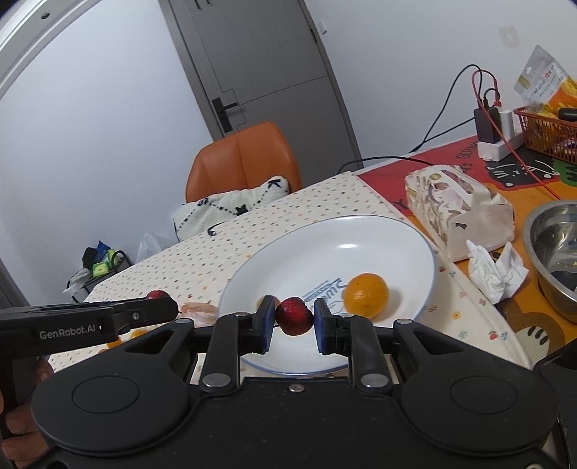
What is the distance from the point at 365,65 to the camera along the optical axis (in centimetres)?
111.4

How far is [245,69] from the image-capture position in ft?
4.666

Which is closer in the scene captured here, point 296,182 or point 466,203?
point 466,203

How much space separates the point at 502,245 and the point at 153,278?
1.821 ft

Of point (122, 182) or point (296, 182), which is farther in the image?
point (122, 182)

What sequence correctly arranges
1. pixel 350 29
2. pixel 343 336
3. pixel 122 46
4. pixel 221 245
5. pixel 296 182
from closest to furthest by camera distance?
pixel 343 336, pixel 221 245, pixel 296 182, pixel 350 29, pixel 122 46

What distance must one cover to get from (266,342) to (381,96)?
133.8cm

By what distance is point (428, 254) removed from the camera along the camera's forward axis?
20.8cm

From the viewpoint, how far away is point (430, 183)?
0.265 m

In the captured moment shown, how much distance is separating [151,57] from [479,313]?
196.5cm

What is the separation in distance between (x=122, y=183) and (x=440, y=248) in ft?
6.323

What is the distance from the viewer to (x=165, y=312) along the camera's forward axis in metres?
0.174

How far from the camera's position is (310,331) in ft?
0.754

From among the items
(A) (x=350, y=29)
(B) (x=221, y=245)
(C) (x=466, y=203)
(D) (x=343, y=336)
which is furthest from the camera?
(A) (x=350, y=29)

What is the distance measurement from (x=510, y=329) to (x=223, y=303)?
25.5 centimetres

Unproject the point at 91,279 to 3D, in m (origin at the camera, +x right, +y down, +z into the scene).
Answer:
(-1.540, 0.307, 1.581)

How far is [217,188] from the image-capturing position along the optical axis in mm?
1001

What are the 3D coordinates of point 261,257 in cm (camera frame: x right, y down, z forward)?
(-4.1, 2.2, 31.5)

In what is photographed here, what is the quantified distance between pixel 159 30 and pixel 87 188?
122.3 cm

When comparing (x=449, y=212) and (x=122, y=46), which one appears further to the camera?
(x=122, y=46)

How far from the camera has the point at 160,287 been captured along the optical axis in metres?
0.421

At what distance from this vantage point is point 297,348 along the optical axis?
0.715 ft

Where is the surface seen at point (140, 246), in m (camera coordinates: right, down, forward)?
(-0.998, 0.051, 1.523)
